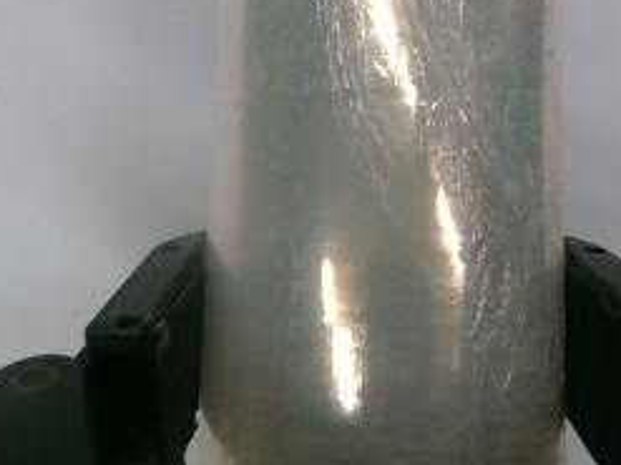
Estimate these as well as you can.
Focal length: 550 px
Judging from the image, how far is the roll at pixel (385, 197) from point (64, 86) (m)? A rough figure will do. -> ~0.11 m.
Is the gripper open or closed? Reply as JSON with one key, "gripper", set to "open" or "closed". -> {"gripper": "open"}
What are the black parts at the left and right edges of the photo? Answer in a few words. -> The gripper's fingers
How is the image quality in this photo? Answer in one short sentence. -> The image is rather soft and blurry, with bright glare in a few spots.
